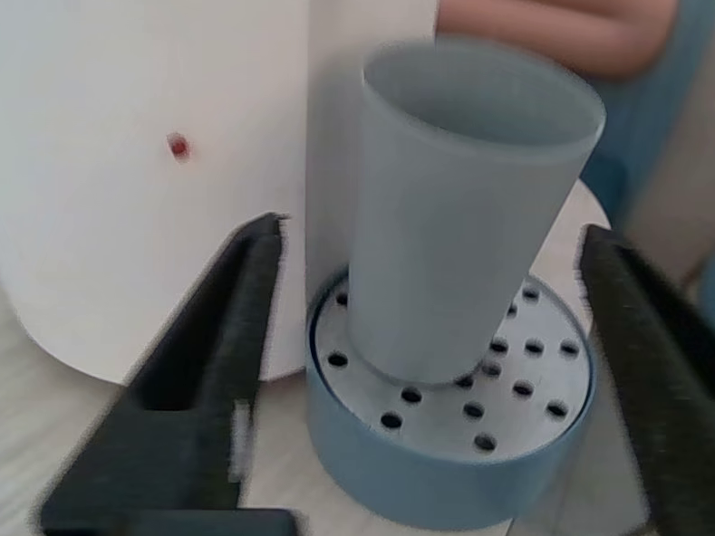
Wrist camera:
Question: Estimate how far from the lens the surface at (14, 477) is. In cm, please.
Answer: The surface at (14, 477) lies at roughly 25.5 centimetres from the camera.

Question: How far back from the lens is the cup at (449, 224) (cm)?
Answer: The distance between the lens and the cup at (449, 224) is 18.5 centimetres.

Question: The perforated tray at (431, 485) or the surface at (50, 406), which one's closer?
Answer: Weighing the surface at (50, 406) against the perforated tray at (431, 485) for camera distance, the nearer is the perforated tray at (431, 485).

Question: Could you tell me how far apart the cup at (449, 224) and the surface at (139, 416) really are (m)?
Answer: Measured point to point, the cup at (449, 224) and the surface at (139, 416) are 0.123 metres apart.

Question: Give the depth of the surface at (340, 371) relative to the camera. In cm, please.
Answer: The distance from the camera to the surface at (340, 371) is 24.9 centimetres.

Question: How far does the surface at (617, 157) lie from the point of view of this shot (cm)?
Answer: The range from the camera to the surface at (617, 157) is 115.0 centimetres.

